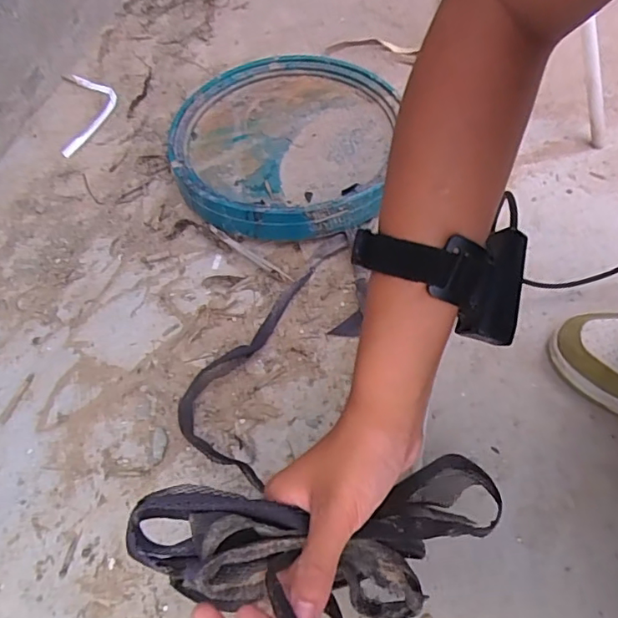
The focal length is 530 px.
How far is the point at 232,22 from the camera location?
84.3cm

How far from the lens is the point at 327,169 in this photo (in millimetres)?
628

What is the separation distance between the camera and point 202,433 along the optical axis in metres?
0.478

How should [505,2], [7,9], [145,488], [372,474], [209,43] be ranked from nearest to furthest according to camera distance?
[505,2] < [372,474] < [145,488] < [7,9] < [209,43]

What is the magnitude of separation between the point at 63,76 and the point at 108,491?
0.615 meters

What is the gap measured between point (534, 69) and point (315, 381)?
32.0 centimetres

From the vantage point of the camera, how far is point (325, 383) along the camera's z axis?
1.655ft

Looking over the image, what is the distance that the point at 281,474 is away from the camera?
313 mm

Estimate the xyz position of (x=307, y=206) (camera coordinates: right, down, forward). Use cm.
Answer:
(-0.1, -11.2, 58.6)

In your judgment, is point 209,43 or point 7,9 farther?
point 209,43

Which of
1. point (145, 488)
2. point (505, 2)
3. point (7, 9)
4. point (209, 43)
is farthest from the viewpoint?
point (209, 43)

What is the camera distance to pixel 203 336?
53.7cm

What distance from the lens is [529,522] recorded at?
0.421 meters

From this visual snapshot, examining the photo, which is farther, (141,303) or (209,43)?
(209,43)

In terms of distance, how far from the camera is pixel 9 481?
0.460 metres

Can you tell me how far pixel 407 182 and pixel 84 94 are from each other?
65.3cm

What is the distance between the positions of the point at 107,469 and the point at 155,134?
453mm

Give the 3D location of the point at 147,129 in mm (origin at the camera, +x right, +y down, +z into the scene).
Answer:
(-219, -244, 725)

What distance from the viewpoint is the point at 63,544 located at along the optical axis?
1.407 feet

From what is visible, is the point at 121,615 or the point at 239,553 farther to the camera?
the point at 121,615

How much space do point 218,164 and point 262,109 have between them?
11.3cm

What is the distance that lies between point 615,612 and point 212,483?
1.050 feet

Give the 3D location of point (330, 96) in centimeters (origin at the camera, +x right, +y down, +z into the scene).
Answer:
(2.8, -28.0, 70.5)
